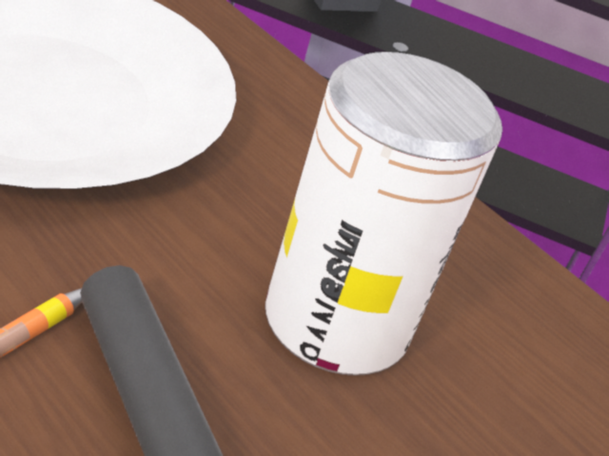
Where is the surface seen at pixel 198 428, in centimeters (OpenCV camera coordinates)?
(-3.7, 7.0, 33.5)

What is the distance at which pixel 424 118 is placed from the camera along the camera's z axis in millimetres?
338

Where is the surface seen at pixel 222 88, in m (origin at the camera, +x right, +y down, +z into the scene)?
(-0.044, -0.074, 0.511)

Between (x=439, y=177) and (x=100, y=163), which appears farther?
(x=100, y=163)

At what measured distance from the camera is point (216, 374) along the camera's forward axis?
388 millimetres

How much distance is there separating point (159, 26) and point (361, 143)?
25.8cm

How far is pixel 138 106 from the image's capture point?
0.510 meters

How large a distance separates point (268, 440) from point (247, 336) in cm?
5.4

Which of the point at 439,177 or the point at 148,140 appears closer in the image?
the point at 439,177

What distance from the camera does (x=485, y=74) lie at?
4.602ft

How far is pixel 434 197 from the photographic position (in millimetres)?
340

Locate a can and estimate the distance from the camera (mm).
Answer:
[378, 209], 343 mm

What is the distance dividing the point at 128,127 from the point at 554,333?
9.29 inches

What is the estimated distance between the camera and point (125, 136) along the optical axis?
0.488m

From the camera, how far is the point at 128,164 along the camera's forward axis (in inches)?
17.88

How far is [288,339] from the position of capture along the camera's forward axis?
39.9cm

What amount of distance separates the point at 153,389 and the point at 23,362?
0.200 ft

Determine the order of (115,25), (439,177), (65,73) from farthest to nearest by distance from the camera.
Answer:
(115,25), (65,73), (439,177)
